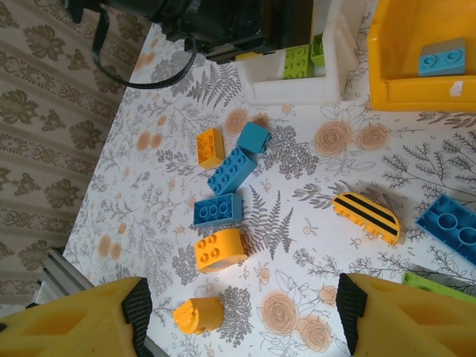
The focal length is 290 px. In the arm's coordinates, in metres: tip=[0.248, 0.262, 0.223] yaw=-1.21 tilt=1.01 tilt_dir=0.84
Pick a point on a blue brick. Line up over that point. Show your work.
Blue brick: pixel (440, 56)
Spot straight below the gripper: (385, 294)
Error right in the picture ≈ 0.089 m
Error up in the picture ≈ 0.179 m
Picture right, in the arm's axes = (cos(yaw), sin(yaw)) = (cos(-1.21), sin(-1.21)) = (0.353, -0.936)
Picture up, in the arm's axes = (-sin(yaw), cos(yaw)) = (0.936, 0.353)
Move = error right × picture right + error up × picture up = 0.089 × (0.353, -0.936) + 0.179 × (0.936, 0.353) = (0.199, -0.020) m
Goal = tip + move = (0.248, 0.262) + (0.199, -0.020) = (0.447, 0.242) m
Length of the move = √(0.199² + (-0.020)²) = 0.200 m
Lined up before the move (within 0.02 m)? 0.200 ≥ 0.02, so no
